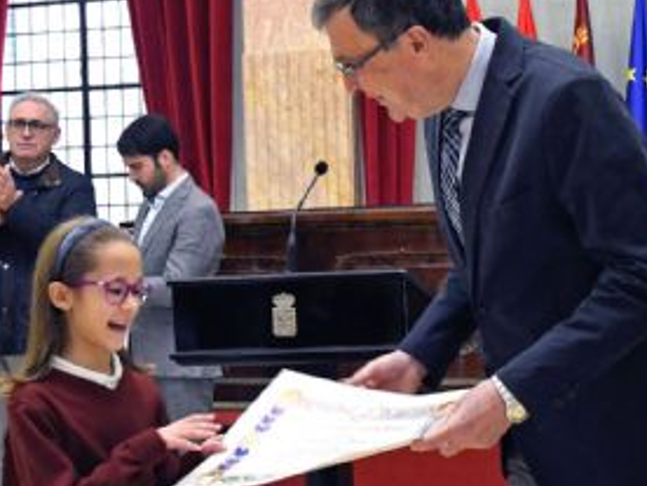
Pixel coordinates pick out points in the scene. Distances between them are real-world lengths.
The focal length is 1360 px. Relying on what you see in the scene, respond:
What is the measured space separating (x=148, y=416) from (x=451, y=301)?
59 cm

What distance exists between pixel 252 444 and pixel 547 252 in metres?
0.49

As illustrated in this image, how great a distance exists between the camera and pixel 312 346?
9.14 feet

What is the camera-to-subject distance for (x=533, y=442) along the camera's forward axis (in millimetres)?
1860

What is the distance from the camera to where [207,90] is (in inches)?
318

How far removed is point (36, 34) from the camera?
9.36 metres

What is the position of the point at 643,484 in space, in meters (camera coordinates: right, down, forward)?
(0.44, 0.34, 1.86)

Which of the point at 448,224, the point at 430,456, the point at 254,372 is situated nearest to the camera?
the point at 448,224

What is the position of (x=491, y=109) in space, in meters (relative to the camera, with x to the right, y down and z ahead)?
(0.24, -0.19, 1.92)

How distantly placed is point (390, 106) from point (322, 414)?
0.47 m

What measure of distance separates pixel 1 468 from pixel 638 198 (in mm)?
3690

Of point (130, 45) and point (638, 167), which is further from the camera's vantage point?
point (130, 45)

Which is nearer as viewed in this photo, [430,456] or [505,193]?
[505,193]

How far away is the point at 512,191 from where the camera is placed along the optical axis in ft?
6.11

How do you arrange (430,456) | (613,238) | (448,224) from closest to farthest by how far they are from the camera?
(613,238) → (448,224) → (430,456)

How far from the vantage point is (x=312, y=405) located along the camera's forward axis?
1.99 meters

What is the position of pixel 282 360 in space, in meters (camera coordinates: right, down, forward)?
(-0.08, 0.24, 2.80)

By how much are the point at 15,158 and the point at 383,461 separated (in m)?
1.65

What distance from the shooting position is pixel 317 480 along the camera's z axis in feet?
8.67

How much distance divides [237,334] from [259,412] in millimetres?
873

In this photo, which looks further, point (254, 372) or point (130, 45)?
point (130, 45)

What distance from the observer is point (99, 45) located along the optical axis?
9.27 m

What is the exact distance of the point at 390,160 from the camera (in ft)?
25.8
